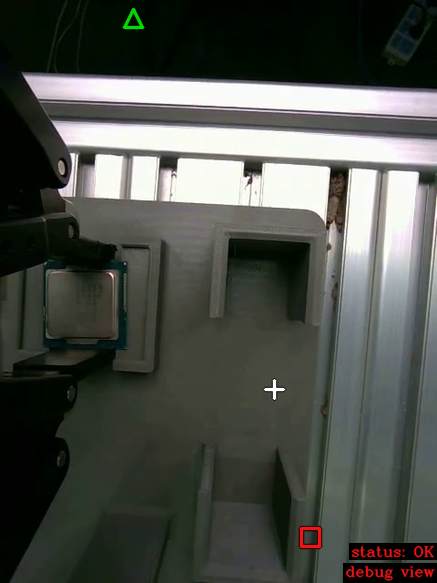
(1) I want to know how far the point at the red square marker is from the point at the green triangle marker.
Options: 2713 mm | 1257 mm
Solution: 1257 mm
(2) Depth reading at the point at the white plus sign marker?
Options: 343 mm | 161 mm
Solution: 161 mm
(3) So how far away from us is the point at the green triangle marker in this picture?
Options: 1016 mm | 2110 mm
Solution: 1016 mm
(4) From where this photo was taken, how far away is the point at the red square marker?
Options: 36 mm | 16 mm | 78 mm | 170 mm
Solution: 170 mm
